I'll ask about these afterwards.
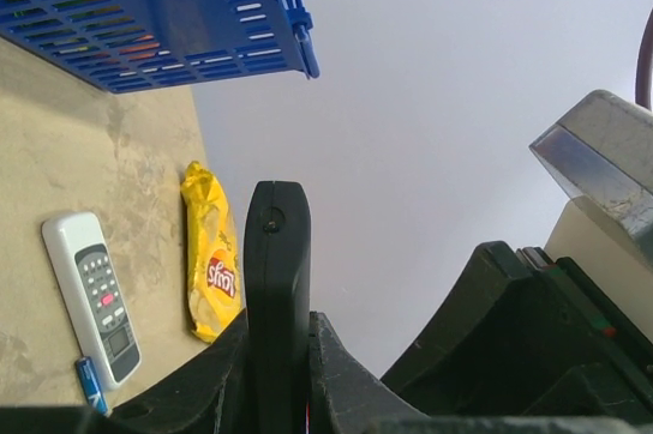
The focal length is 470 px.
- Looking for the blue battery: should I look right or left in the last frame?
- left
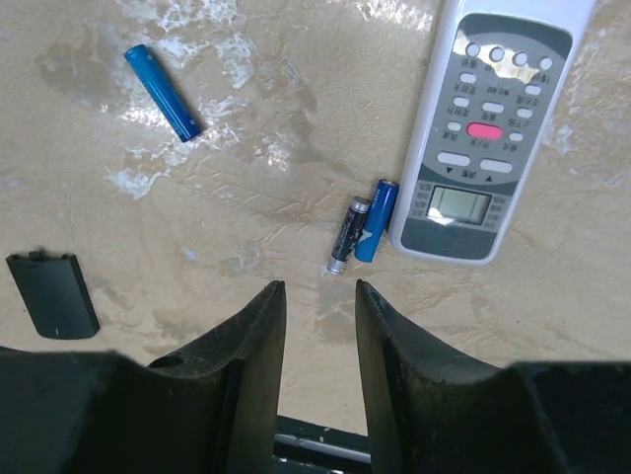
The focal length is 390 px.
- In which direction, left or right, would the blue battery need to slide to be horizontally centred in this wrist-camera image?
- right
